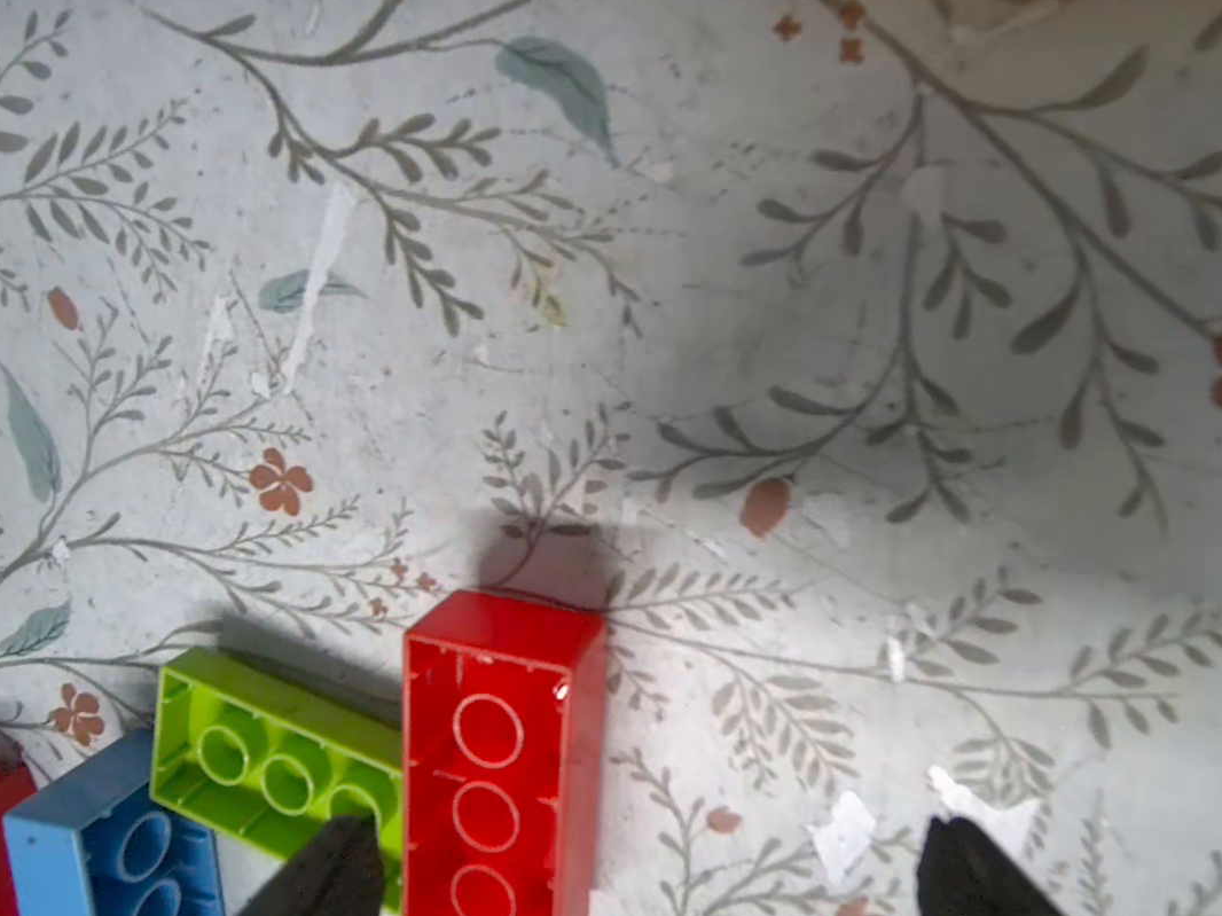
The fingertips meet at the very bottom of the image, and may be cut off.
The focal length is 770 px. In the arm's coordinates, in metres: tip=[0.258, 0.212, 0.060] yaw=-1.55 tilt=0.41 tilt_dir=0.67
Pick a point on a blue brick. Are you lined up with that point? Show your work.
Blue brick: at (114, 869)
Where the gripper would land: (733, 670)
Gap right in the image: about -0.128 m
Gap up in the image: about -0.047 m
Image right, in the arm's axes = (cos(yaw), sin(yaw)) = (cos(-1.55), sin(-1.55)) = (0.021, -1.000)
Image up, in the arm's axes = (-sin(yaw), cos(yaw)) = (1.000, 0.021)
Move = gap right * image right + gap up * image up = -0.128 * (0.021, -1.000) + (-0.047) * (1.000, 0.021) = (-0.050, 0.127) m
New position = tip + move = (0.258, 0.212) + (-0.050, 0.127) = (0.208, 0.339) m
Distance to move = sqrt((-0.050)^2 + 0.127^2) = 0.136 m
Lined up (within 0.02 m)? 0.136 >= 0.02, so no
